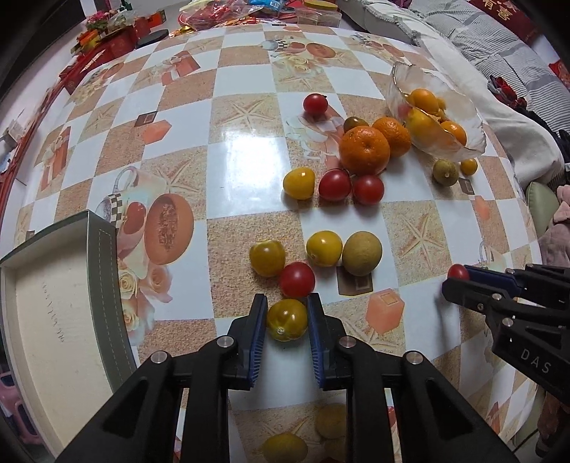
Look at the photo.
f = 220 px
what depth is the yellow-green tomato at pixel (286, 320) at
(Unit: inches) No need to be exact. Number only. 4
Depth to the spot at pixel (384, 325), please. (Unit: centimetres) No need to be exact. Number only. 13
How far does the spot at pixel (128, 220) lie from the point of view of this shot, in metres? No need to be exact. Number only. 0.14
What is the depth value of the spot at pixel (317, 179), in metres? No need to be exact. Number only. 0.16
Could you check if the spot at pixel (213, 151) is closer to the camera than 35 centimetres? Yes.
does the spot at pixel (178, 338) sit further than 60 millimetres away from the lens Yes.
